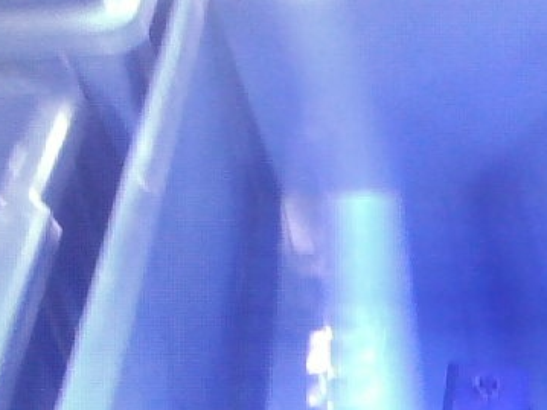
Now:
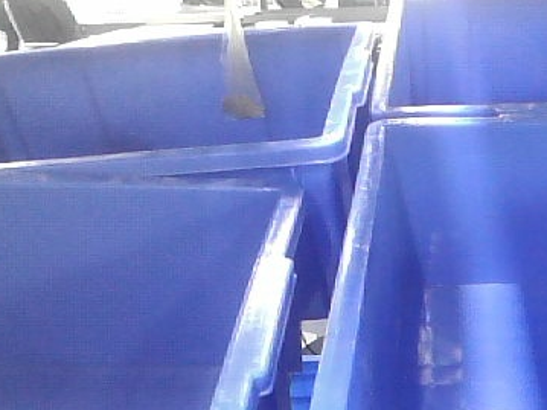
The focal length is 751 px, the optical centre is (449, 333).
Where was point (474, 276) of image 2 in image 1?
[344, 183]
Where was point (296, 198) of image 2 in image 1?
[65, 104]
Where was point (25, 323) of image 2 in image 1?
out of view
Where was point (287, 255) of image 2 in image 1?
[48, 197]
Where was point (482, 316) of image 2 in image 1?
[353, 239]
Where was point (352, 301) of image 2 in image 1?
[130, 281]
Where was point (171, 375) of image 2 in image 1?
out of view
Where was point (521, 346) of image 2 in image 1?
[399, 281]
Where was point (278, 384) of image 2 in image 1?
[31, 399]
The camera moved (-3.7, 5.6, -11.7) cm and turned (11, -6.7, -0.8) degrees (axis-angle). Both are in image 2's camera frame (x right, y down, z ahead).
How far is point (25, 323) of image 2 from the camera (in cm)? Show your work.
Match in image 1: out of view, so can't triangulate
Estimated depth ≈ 61.1 cm
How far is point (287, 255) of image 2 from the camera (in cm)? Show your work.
Match in image 1: (48, 197)
Lens distortion: small
Without the rotation = (48, 197) rotated by (-11, 6.7, 0.8) degrees = (161, 341)
Parallax in x = 161 − 287 = -126 px
Pixels from centre = 161 − 449 = -288 px
Depth = (focal length × move right − pixels from centre × move ahead) ÷ parallax = (751 × (-3.7) − (-288) × (-11.7)) ÷ (-126) = (-2778.7 − 3369.6) ÷ (-126) = -6148.3 ÷ (-126) = 48.8 cm
